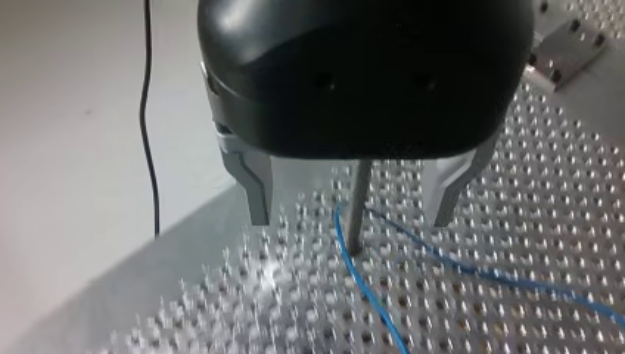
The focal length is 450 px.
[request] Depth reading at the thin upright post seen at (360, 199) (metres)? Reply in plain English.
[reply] Relative to the camera, the thin upright post seen at (360, 199) sits at a depth of 0.300 m.
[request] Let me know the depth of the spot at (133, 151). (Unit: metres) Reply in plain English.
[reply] The camera is separated from the spot at (133, 151) by 0.427 m.
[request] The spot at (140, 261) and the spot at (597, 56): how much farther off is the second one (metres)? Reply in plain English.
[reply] Behind the spot at (140, 261), at a greater camera distance, sits the spot at (597, 56), by 0.114 m.
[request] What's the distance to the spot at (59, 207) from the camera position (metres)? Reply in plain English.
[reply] The spot at (59, 207) has a depth from the camera of 0.394 m.
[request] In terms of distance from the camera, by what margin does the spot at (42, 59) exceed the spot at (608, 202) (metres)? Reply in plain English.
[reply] Along the viewing axis, the spot at (42, 59) lies beyond the spot at (608, 202) by 0.098 m.
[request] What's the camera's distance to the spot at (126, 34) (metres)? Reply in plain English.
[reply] The distance from the camera to the spot at (126, 34) is 0.510 m.
